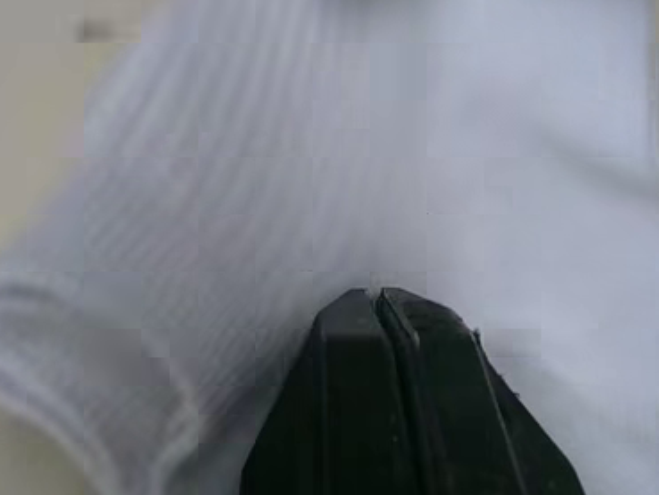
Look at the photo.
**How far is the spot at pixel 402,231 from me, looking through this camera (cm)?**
Looks like 9.8 cm.

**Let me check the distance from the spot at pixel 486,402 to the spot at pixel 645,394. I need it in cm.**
Roughly 3.7 cm in a straight line.

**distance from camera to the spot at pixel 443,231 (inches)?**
3.9 in, roughly.

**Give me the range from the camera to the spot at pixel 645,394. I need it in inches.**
Depth: 3.6 in.

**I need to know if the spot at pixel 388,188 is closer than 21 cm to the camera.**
Yes

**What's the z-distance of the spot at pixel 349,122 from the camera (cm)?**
Around 10.2 cm.

